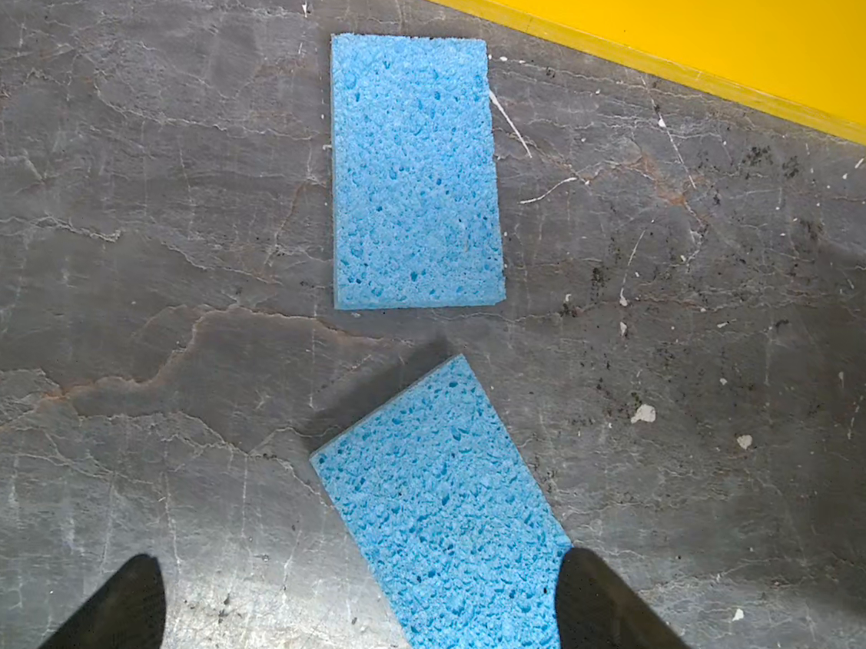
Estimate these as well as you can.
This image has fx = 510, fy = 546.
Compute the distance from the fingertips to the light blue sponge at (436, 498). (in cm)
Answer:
12.3 cm
